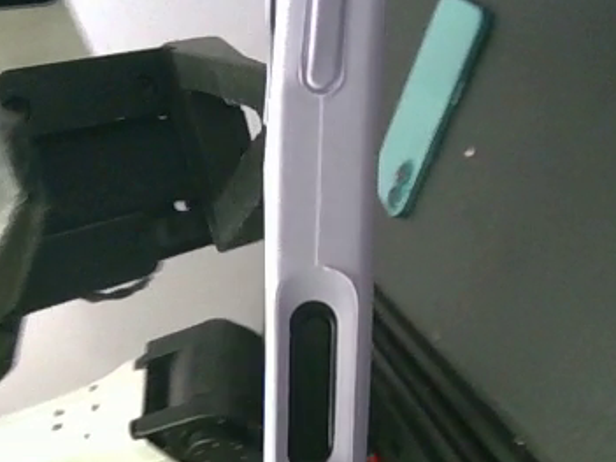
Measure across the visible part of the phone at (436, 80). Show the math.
Physical size ~ 14.4 cm
Endpoints: (386, 207), (468, 2)
Size in the image = sqrt((468 - 386)**2 + (207 - 2)**2) = 221 px
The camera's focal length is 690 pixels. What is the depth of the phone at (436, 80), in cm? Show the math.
Depth = focal length * physical size / size in the image = 690 * 14.4 / 221 = 45.0 cm
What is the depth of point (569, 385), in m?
0.300
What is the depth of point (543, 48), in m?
0.361
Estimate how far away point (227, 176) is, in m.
0.210
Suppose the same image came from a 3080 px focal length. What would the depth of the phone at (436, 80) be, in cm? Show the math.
Depth = focal length * physical size / size in the image = 3080 * 14.4 / 221 = 200.7 cm
